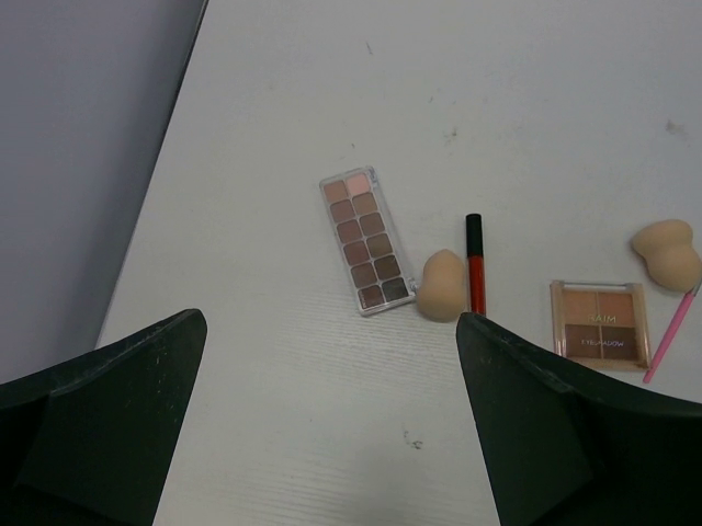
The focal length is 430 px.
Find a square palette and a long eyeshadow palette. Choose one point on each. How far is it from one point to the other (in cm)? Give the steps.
Square palette: pixel (600, 328), depth: about 32.7 cm
Long eyeshadow palette: pixel (376, 263), depth: about 36.5 cm
Gap in the image plane: about 17.7 cm
Depth gap = 36.5 - 32.7 = 3.8 cm
Total distance = sqrt(gap in the image plane^2 + depth gap^2) = sqrt(17.7^2 + 3.8^2) = 18.1 cm
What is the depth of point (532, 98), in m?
0.398
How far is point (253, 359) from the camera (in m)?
0.357
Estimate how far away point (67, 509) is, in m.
0.079
